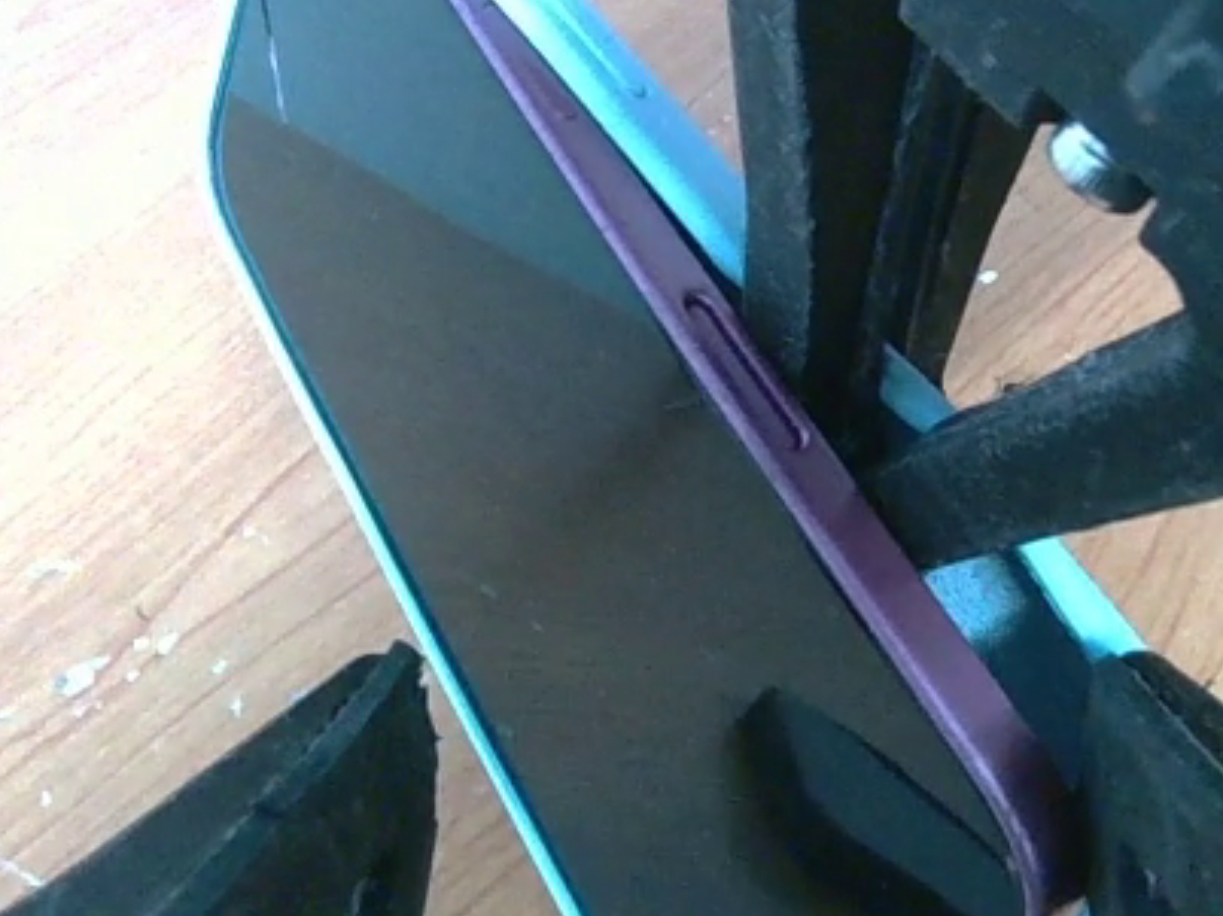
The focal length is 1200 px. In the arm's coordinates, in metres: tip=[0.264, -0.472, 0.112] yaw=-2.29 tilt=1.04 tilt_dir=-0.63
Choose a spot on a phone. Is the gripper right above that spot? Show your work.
Phone: at (786, 807)
Going straight down, the gripper lands at: (775, 767)
Error right in the image ≈ 0.001 m
Error up in the image ≈ -0.002 m
Image right, in the arm's axes = (cos(yaw), sin(yaw)) = (cos(-2.29), sin(-2.29)) = (-0.659, -0.752)
Image up, in the arm's axes = (-sin(yaw), cos(yaw)) = (0.752, -0.659)
Move = error right × image right + error up × image up = 0.001 × (-0.659, -0.752) + (-0.002) × (0.752, -0.659) = (-0.002, 0.001) m
Target = tip + move = (0.264, -0.472) + (-0.002, 0.001) = (0.262, -0.471) m
Length of the move = √((-0.002)² + 0.001²) = 0.002 m
Lined up (within 0.02 m)? 0.002 < 0.02, so yes
